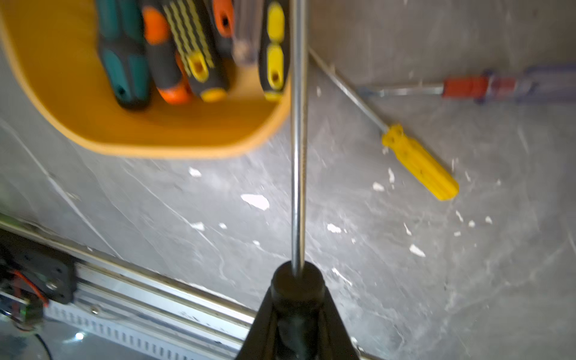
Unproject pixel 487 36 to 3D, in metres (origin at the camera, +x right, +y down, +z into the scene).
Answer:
(0.134, -0.091, 0.136)

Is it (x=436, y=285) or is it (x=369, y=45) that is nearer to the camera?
(x=369, y=45)

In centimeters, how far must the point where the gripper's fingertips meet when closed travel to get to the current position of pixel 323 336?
2.8

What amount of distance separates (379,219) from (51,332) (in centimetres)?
47.7

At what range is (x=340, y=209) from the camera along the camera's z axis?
7.27 inches

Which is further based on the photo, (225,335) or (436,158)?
(225,335)

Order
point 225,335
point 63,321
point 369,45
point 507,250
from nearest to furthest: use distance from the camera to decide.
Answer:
point 369,45 → point 507,250 → point 225,335 → point 63,321

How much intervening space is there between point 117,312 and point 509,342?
45.4cm

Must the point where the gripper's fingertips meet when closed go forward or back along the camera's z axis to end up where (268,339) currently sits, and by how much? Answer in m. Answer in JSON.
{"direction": "back", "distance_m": 0.029}

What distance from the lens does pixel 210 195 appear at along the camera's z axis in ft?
0.647

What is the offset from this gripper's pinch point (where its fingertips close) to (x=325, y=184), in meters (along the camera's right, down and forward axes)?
(0.032, -0.047, 0.084)

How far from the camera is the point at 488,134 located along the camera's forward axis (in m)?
0.153

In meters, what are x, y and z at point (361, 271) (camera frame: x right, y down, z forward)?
(0.072, 0.084, 0.201)

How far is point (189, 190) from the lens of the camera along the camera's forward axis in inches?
7.82

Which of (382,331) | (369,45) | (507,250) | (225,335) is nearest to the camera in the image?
(369,45)

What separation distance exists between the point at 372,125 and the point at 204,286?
23.8 centimetres

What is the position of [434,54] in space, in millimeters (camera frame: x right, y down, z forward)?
(102, -82, 142)

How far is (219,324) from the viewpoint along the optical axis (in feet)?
0.807

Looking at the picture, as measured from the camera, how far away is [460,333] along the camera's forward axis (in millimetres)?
209

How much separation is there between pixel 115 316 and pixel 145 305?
0.173ft

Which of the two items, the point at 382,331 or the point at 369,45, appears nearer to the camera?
the point at 369,45

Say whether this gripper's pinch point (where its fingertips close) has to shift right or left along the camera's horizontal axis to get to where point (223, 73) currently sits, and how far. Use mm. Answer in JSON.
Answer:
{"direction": "left", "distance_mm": 48}

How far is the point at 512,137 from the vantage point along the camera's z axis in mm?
152

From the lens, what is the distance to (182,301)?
24.5 cm

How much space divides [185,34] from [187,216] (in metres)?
0.149

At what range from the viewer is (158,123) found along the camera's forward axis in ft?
0.508

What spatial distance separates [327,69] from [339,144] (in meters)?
0.053
